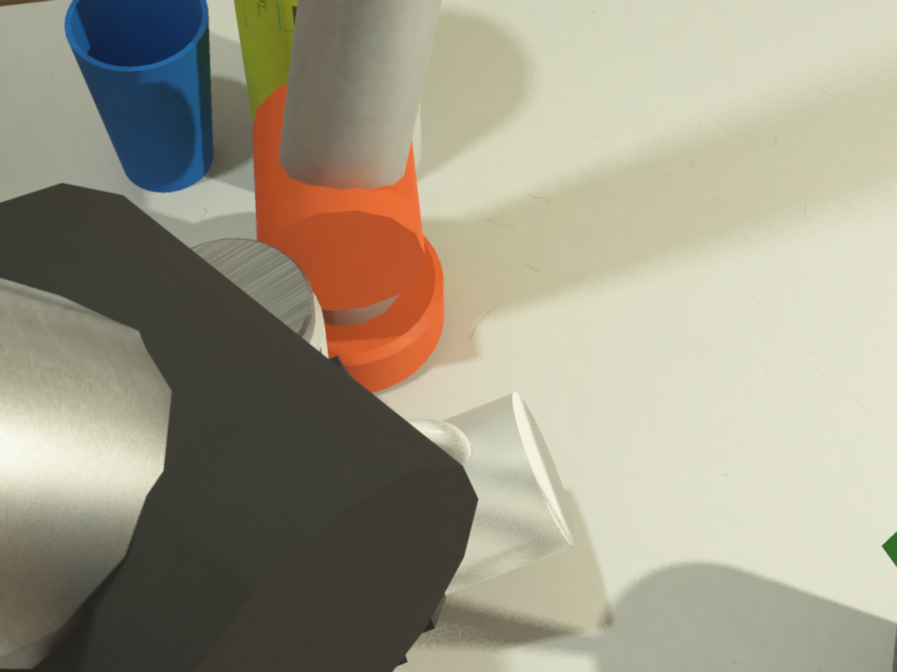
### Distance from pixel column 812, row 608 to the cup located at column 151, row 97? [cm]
39

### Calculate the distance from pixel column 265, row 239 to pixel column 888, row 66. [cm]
40

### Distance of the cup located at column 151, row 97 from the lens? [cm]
82

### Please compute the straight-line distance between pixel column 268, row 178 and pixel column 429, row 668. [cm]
23

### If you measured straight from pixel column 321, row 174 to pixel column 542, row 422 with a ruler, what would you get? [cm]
18

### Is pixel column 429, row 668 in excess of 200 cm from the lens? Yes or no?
no

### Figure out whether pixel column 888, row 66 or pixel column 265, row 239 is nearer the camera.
pixel column 265, row 239

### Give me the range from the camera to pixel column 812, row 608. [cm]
75

